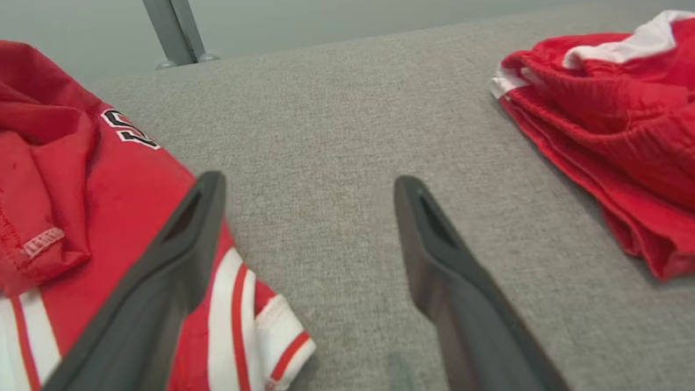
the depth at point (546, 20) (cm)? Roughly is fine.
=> 36 cm
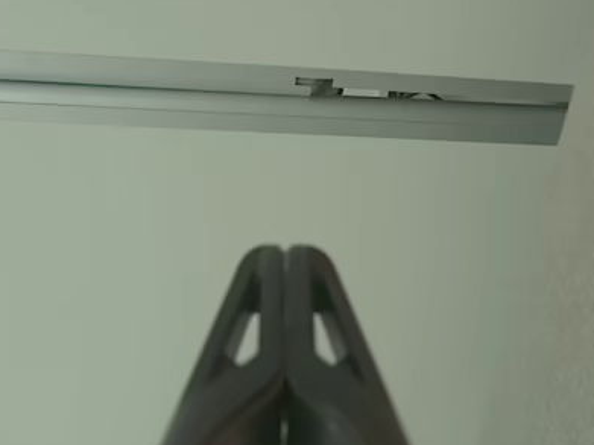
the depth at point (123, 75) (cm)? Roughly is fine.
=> 69 cm
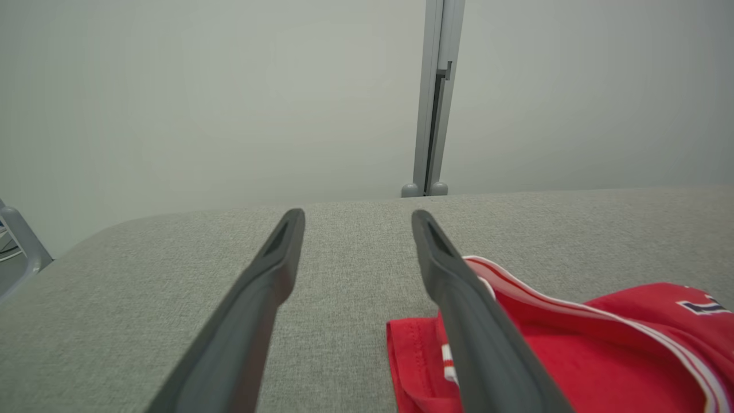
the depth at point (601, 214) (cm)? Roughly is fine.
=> 32 cm
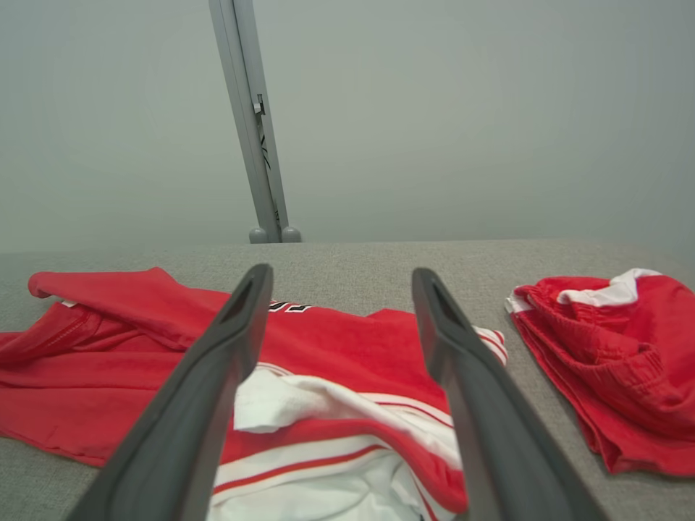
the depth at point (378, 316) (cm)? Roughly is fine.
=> 27 cm
